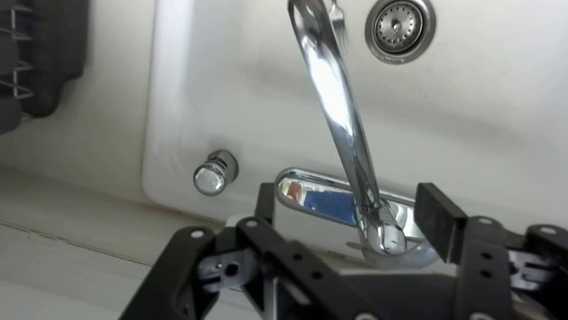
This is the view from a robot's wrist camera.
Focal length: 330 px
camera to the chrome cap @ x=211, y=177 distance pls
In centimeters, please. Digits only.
37.9

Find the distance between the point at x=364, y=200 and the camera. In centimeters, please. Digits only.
35.7

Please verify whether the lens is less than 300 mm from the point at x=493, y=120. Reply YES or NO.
NO

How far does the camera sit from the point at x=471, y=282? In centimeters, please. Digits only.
8.2

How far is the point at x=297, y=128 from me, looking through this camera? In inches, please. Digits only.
16.1

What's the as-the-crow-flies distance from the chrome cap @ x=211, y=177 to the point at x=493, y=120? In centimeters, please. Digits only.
48.3

